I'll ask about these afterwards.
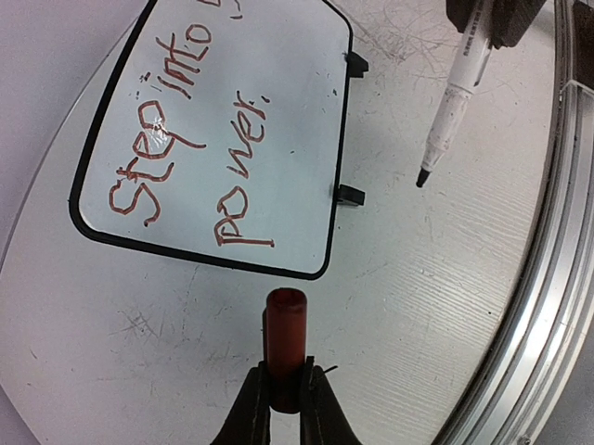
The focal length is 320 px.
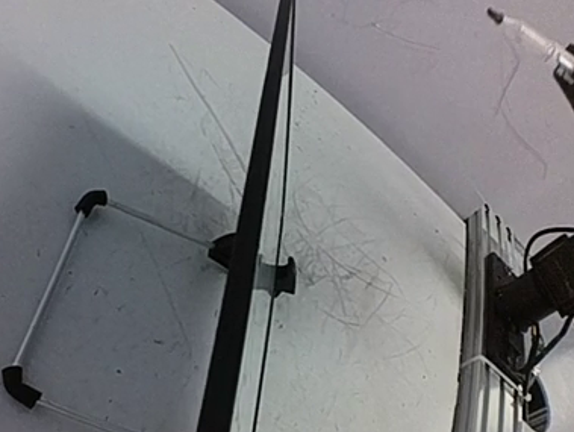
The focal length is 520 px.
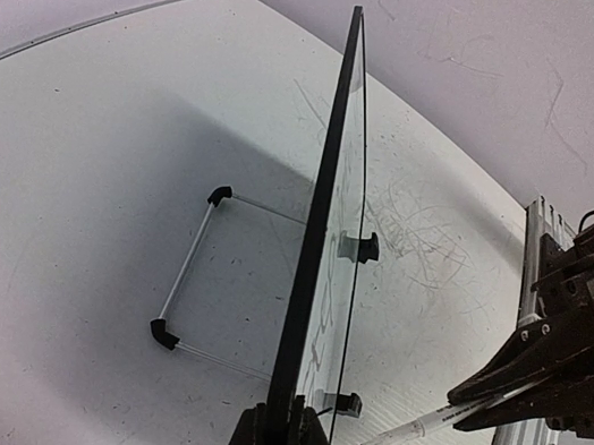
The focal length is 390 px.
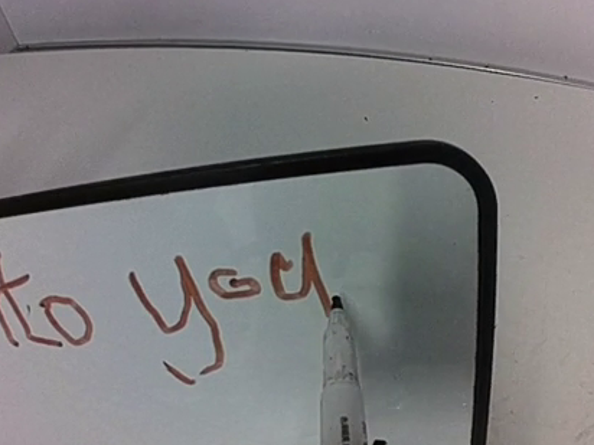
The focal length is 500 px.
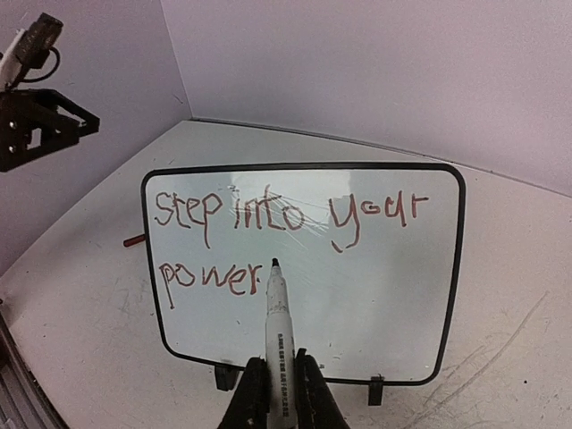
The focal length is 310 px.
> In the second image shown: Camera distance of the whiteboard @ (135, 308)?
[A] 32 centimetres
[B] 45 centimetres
A
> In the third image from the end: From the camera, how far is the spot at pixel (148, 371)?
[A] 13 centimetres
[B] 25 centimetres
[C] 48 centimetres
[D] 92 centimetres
B
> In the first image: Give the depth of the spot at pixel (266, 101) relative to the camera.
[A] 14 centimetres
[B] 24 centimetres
B
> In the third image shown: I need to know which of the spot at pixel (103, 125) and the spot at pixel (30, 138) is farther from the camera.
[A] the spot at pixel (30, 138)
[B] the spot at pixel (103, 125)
B
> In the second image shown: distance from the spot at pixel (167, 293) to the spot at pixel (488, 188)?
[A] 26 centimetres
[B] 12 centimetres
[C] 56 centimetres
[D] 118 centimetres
C
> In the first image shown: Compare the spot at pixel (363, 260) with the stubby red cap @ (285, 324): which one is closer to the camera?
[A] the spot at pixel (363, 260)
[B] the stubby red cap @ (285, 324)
B
